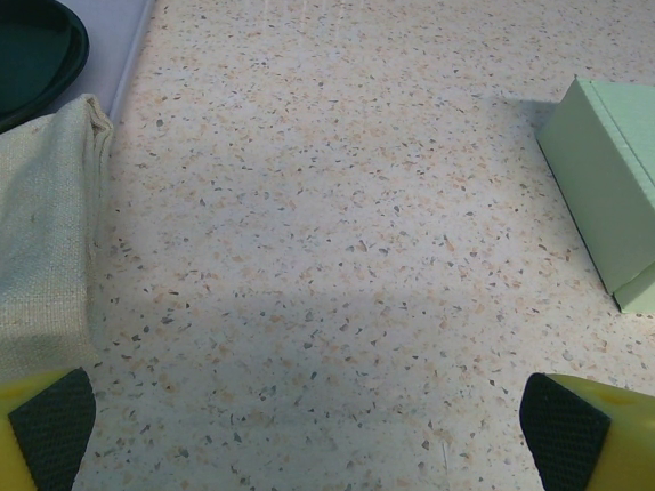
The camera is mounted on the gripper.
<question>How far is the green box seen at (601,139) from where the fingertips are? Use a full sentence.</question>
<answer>From the end effector fingertips to the green box it is 18.9 cm.</answer>
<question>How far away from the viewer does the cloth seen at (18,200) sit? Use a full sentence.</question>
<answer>The cloth has a depth from the camera of 15.4 cm.</answer>
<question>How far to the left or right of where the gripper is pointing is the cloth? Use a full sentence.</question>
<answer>The sideways correction needed to align the end effector with the cloth is 10.2 cm left.</answer>
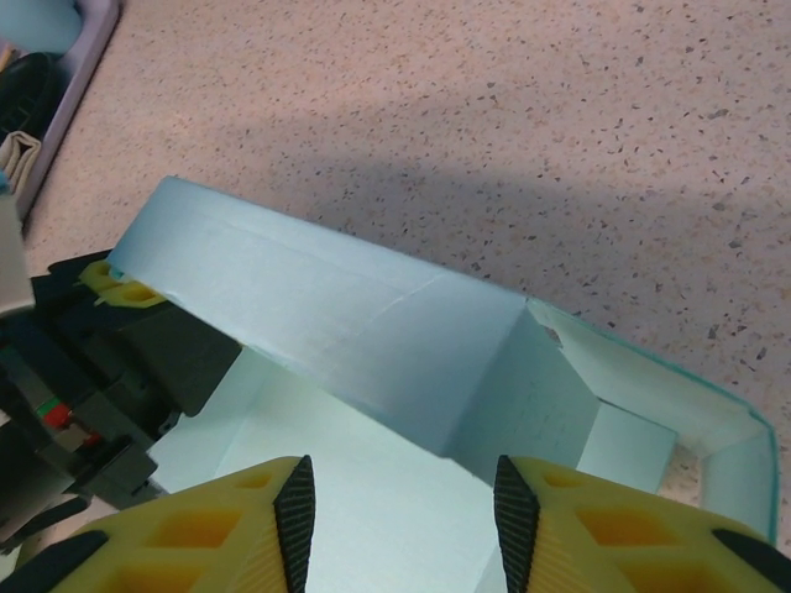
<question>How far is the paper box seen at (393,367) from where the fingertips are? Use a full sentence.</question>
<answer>From the end effector fingertips to the paper box seen at (393,367) it is 2.5 cm.</answer>
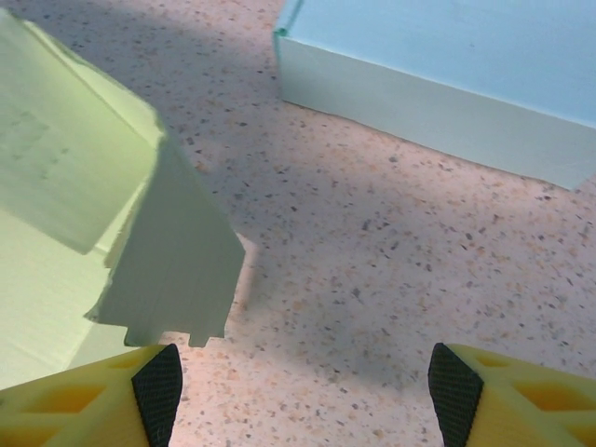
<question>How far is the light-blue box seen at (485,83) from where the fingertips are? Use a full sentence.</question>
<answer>From the end effector fingertips to the light-blue box seen at (485,83) it is 12.5 cm.</answer>
